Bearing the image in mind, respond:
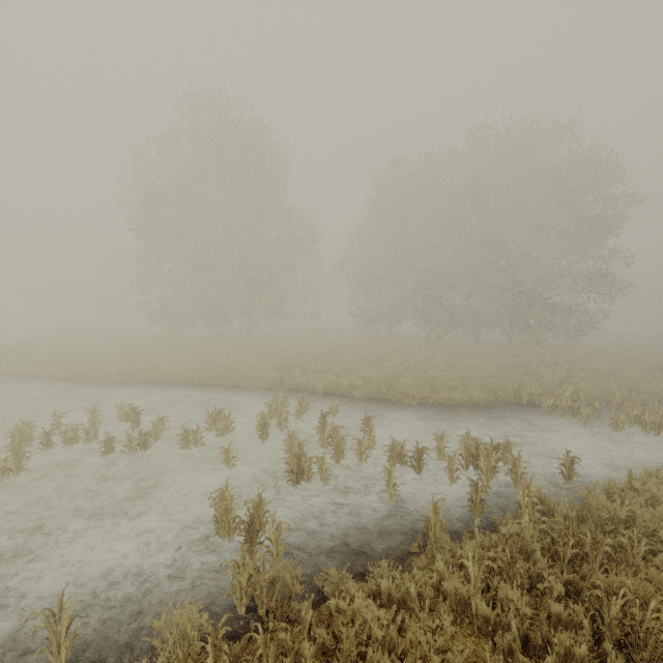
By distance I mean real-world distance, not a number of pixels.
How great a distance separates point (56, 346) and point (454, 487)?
2645cm

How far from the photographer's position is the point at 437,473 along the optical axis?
25.4ft

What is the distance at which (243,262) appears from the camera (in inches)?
1063

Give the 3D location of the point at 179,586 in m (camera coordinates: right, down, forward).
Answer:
(-2.06, 3.47, 4.51)

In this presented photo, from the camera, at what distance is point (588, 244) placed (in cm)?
2102

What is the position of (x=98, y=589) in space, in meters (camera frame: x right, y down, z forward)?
(-3.14, 3.48, 4.47)

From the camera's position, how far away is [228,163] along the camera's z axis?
2375 centimetres

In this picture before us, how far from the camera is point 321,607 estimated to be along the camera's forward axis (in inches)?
161

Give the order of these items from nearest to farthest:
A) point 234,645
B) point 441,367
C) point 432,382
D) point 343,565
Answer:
point 234,645 → point 343,565 → point 432,382 → point 441,367

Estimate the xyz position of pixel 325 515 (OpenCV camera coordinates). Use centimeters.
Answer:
(-11, 340, 612)

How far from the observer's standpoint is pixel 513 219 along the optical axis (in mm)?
24734

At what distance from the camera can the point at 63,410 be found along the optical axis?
38.2ft

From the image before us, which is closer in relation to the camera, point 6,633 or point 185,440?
point 6,633

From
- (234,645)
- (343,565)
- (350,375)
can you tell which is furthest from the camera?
(350,375)

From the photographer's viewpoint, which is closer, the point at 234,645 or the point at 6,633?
the point at 234,645

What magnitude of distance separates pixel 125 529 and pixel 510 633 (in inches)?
233

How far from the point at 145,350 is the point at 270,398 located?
13.4 metres

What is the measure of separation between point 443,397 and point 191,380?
11204 millimetres

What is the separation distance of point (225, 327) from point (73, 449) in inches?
1318

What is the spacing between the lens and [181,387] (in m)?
14.5

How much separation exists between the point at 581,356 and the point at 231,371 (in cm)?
2249

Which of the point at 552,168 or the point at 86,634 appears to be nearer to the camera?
the point at 86,634
